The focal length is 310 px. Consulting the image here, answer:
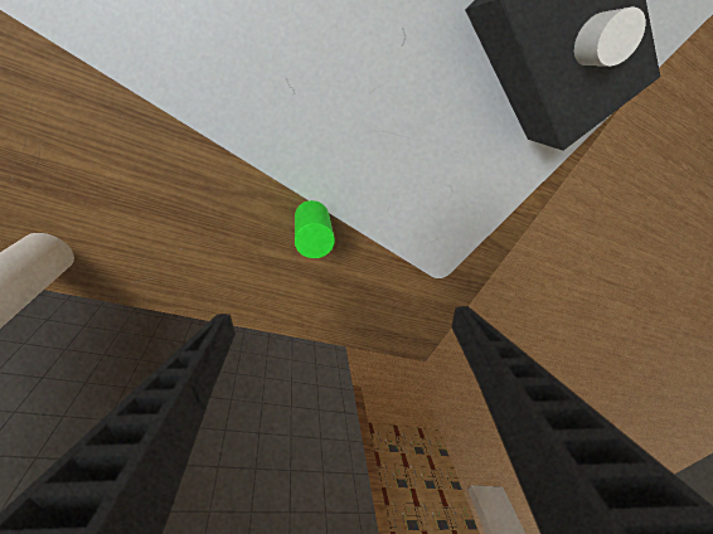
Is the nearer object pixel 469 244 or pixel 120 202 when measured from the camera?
pixel 120 202

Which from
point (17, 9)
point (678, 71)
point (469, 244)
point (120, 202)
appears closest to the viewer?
point (17, 9)

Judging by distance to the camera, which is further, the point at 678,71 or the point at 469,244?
the point at 678,71

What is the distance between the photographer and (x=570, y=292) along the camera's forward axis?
1.48 meters

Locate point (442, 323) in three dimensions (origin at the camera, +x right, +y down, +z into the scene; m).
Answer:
(0.084, 0.054, 0.306)

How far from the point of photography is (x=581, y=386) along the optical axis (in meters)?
1.97

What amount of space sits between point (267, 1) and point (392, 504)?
1868mm

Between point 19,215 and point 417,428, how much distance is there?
2111mm

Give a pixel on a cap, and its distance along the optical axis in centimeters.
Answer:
(610, 37), 14.4 centimeters

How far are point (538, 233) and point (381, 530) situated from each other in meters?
1.26

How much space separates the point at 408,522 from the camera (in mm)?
1466

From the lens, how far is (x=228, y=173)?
0.20 meters

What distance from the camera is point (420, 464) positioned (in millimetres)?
1740

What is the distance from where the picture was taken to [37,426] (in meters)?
0.30

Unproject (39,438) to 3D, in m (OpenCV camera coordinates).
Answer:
(-0.312, 0.169, 0.291)

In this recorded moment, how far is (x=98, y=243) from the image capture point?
0.675 feet

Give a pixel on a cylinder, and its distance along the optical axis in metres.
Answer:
(313, 229), 0.185 metres

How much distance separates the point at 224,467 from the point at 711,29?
1.62 metres

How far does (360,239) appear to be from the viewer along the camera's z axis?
239 millimetres

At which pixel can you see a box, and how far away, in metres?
(543, 38), 0.153 metres
